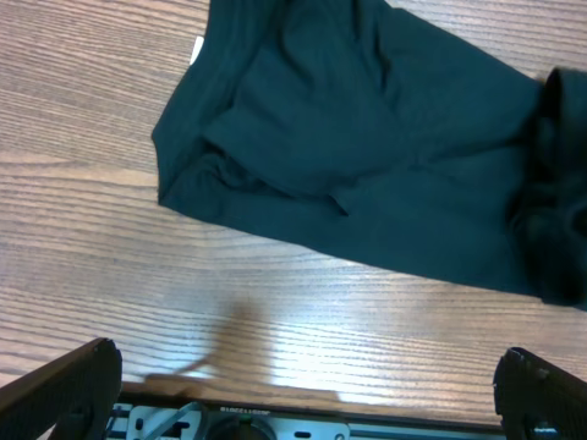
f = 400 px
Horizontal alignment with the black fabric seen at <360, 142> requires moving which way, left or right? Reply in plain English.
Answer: Relative to the end effector, the black fabric seen at <360, 142> falls on the right.
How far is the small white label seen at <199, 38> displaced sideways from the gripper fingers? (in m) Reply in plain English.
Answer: Lining my fingers up with the small white label seen at <199, 38> takes a sideways move of 0.098 m to the left.
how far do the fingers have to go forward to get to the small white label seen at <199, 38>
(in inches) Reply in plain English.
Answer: The axial distance from the jaws to the small white label seen at <199, 38> is 12.4 in.
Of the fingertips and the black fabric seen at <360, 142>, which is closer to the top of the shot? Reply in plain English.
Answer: The black fabric seen at <360, 142> is nearer the top of the shot than the fingertips.
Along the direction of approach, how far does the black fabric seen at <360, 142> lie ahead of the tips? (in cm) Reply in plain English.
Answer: To be level with the black fabric seen at <360, 142>, the gripper must still advance 29.9 cm.
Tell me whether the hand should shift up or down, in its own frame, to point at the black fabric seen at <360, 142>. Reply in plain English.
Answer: To aim directly at the black fabric seen at <360, 142>, the end effector must shift, in its own frame, down.
